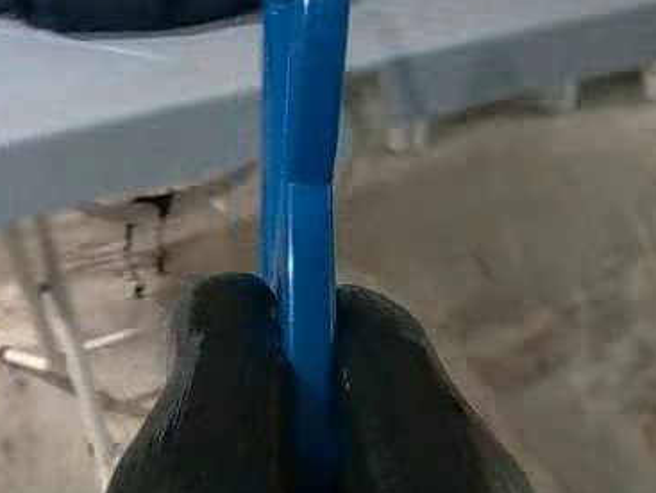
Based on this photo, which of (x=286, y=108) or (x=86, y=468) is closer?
(x=286, y=108)

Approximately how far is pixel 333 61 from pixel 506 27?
0.361 meters

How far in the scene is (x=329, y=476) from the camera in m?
0.070

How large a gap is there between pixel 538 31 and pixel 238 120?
17.9 centimetres

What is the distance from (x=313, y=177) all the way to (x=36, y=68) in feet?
1.135

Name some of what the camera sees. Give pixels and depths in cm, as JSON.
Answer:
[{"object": "blue bar", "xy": [306, 56], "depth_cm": 7.8}]

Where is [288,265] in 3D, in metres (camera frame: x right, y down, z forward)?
(-0.004, 0.002, 0.077)

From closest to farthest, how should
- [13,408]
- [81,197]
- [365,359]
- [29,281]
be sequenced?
[365,359], [81,197], [29,281], [13,408]

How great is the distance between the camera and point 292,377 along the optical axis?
0.074 m

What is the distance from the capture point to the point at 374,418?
0.066 meters

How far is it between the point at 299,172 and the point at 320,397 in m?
0.024

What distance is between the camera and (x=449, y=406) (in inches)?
2.72

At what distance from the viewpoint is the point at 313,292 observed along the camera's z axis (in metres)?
0.077

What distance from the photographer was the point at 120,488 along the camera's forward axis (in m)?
0.061

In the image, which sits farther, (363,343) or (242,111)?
(242,111)

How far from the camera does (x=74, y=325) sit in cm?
82.1

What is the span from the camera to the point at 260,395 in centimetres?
6.7

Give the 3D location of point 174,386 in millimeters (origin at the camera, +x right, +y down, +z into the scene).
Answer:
(-15, 14, 69)
